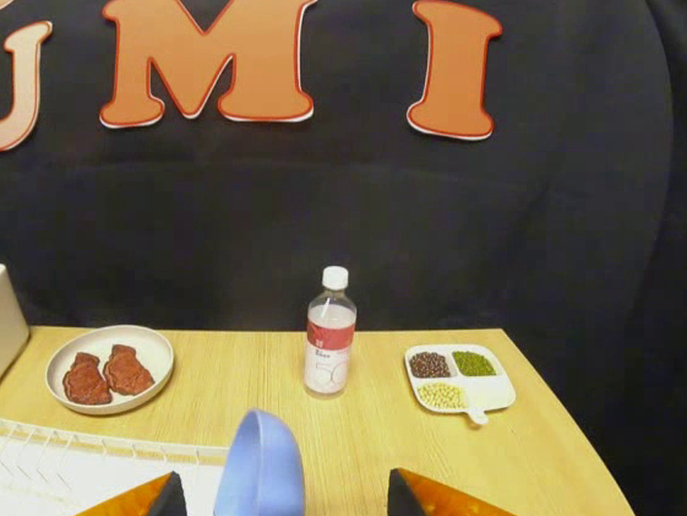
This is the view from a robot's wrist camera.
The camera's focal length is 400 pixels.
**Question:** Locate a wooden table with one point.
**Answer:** (565, 471)

